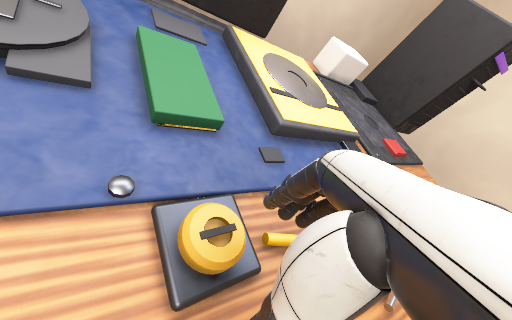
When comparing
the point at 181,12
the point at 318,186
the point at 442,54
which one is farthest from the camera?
the point at 442,54

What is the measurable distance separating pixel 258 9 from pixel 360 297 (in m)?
0.997

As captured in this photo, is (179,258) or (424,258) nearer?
(424,258)

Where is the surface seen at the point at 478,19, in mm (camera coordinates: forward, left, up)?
(953, -955, 603)

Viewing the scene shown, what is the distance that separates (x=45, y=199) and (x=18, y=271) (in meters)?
0.069

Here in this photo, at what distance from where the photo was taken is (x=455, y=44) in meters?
1.010

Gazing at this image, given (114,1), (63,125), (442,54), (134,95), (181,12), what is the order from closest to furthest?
(63,125), (134,95), (114,1), (181,12), (442,54)

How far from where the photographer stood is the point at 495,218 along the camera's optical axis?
2.67 inches

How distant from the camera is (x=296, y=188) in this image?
204mm

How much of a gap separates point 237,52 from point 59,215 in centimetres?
58.6

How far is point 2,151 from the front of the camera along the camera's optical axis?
0.795ft

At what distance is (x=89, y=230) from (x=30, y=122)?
0.514ft

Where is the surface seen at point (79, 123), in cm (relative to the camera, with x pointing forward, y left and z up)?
(30.7, 24.4, 5.0)

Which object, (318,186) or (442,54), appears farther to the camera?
(442,54)

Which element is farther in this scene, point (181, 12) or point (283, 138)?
point (181, 12)

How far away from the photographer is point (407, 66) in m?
1.158

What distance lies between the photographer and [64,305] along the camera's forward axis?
0.208 meters

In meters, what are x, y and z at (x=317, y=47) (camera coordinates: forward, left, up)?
(1.726, -0.478, 0.875)

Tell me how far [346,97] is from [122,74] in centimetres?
97.2

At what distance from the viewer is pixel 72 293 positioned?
0.707 ft

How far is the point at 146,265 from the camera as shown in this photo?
261 mm

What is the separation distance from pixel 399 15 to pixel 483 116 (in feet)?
3.303

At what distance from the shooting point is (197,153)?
386 mm
